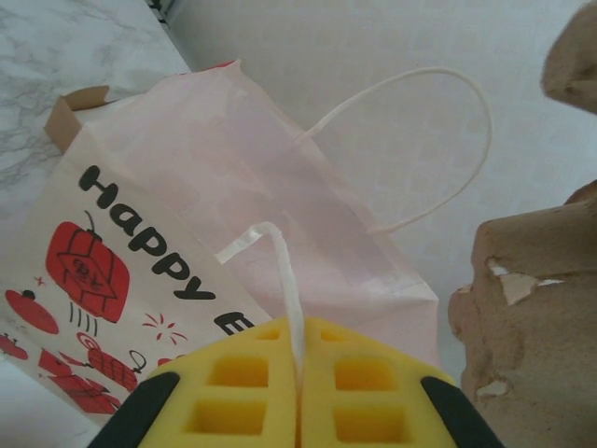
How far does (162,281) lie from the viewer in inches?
5.79

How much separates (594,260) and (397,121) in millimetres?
461

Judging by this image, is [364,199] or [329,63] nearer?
[329,63]

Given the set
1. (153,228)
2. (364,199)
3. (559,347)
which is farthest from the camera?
(364,199)

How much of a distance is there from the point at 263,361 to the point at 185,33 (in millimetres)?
724

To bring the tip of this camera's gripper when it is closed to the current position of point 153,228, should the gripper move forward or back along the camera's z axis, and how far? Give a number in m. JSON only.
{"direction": "forward", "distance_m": 0.039}

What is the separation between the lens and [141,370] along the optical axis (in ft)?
0.663

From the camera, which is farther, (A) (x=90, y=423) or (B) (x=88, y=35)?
(B) (x=88, y=35)

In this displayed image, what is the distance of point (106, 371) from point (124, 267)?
11.4 centimetres

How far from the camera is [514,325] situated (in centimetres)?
11.2

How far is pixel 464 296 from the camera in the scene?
0.153 metres

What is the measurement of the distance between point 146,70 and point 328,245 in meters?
0.437

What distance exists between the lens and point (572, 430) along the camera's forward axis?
0.372 feet

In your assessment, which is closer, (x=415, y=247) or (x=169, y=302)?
(x=169, y=302)

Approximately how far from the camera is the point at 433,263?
1.933 ft

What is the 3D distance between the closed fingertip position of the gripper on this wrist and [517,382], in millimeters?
73

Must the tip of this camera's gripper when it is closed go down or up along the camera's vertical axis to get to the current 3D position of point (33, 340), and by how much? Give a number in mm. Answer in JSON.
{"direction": "down", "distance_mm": 49}

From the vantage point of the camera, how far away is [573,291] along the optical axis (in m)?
0.108

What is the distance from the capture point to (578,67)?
0.087 metres

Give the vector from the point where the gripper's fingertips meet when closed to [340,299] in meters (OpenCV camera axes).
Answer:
(0.029, 0.023, 0.158)

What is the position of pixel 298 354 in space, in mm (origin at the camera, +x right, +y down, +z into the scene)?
(0, 26, 73)

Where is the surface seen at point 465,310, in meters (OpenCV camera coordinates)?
(0.069, 0.036, 0.149)

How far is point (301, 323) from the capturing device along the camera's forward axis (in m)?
0.084

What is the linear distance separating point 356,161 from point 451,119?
0.154 metres

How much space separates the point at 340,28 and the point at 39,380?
21.61 inches

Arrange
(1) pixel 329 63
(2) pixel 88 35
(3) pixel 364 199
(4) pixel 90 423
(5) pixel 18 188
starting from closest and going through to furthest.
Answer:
1. (4) pixel 90 423
2. (5) pixel 18 188
3. (2) pixel 88 35
4. (1) pixel 329 63
5. (3) pixel 364 199

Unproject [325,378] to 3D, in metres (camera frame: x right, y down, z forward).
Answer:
(0.005, 0.027, 0.064)
